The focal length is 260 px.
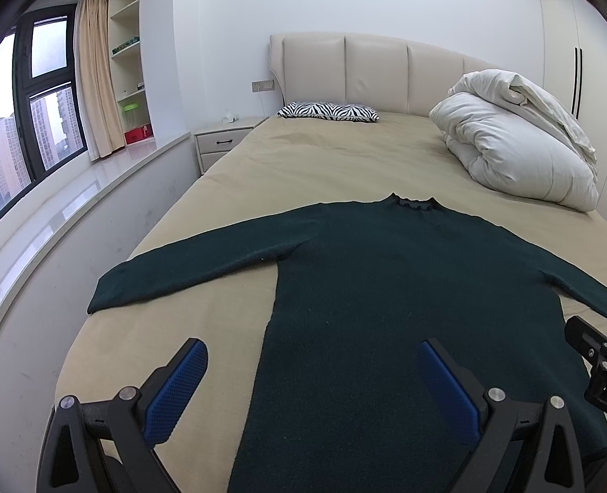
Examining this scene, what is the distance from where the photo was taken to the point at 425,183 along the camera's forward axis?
0.58 m

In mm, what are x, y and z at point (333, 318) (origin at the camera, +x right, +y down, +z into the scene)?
(33, 79, 271)

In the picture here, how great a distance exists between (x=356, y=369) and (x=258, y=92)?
200.8 centimetres

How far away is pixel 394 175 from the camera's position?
613mm

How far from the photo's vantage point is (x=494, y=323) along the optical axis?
244 millimetres

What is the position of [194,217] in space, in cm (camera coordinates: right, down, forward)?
(-21.5, -6.0, 47.2)

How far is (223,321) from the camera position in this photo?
0.906ft

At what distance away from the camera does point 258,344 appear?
9.92 inches

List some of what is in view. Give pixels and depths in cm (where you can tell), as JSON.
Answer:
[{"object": "beige curtain", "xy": [95, 73]}, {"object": "white nightstand", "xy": [223, 142], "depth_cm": 159.5}, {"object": "wall socket", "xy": [263, 86], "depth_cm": 165.9}, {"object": "dark-framed window", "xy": [28, 115]}]

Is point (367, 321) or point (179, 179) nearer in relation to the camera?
point (367, 321)

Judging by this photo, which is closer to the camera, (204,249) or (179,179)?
(204,249)

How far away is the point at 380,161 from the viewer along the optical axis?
70.1 cm

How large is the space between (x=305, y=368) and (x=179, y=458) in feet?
0.51

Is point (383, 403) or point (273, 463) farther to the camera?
point (383, 403)

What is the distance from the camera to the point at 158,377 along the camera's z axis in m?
0.08

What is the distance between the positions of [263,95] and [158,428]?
2063mm

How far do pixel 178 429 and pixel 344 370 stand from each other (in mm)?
174

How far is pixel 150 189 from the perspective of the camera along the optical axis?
125.0 centimetres
